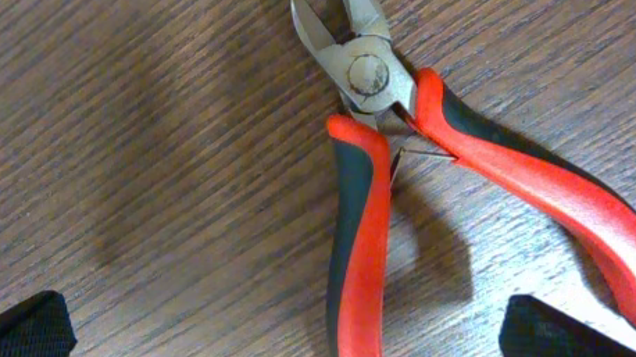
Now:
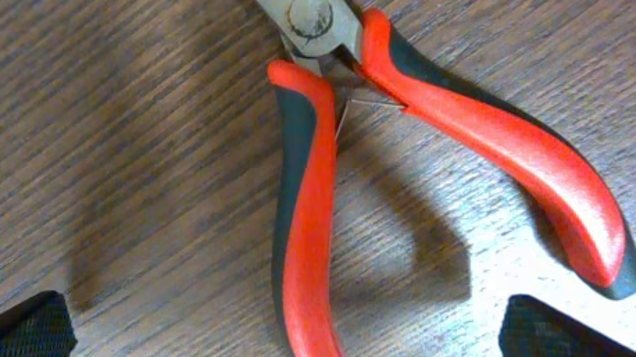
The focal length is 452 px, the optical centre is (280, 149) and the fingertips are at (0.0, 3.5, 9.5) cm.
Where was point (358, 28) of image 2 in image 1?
[413, 86]
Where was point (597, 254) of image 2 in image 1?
out of view
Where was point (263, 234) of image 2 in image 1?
[317, 271]
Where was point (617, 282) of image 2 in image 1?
out of view
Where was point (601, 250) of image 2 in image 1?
out of view
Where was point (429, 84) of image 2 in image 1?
[480, 139]
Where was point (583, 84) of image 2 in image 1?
[630, 134]
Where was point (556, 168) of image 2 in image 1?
[604, 219]
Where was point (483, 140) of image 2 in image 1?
[532, 192]
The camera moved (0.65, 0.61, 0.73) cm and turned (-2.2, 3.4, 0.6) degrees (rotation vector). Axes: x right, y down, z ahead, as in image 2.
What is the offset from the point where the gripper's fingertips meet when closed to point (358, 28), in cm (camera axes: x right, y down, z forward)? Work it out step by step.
Same point in image 1: (413, 86)
Lens distortion: small
Without the rotation = (413, 86) rotated by (2.2, -3.4, -0.6) degrees = (384, 68)
Shift in y = 68 - 28 = 40 px
Pixels from centre = 68 - 149 = -81 px
Depth = (focal length * move down - pixels from centre * move ahead) / shift = (452 * 0.61 - (-81) * 0.73) / 40 = (275.72 - (-59.13)) / 40 = 334.85 / 40 = 8.4 cm
Right of the camera = (x - centre x) * depth / focal length = (358 - 280) * 8.4 / 452 = 1.4 cm
Down from the camera = (y - centre y) * depth / focal length = (28 - 149) * 8.4 / 452 = -2.2 cm
Offset = (right, down, depth) - fingertips = (1.4, -2.2, 8.4) - (0.0, 3.5, 9.5) = (1.4, -5.7, -1.1) cm
Is that point where the fingertips would close? no
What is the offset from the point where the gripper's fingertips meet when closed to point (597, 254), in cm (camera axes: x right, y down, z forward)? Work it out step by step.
Same point in image 1: out of view, so can't triangulate
Depth ~ 9.2 cm
Right of the camera = (x - centre x) * depth / focal length = (597 - 280) * 9.2 / 452 = 6.5 cm
Down from the camera = (y - centre y) * depth / focal length = (254 - 149) * 9.2 / 452 = 2.1 cm
Offset = (right, down, depth) - fingertips = (6.5, 2.1, 9.2) - (0.0, 3.5, 9.5) = (6.5, -1.4, -0.3) cm
Is that point where the fingertips would close? no
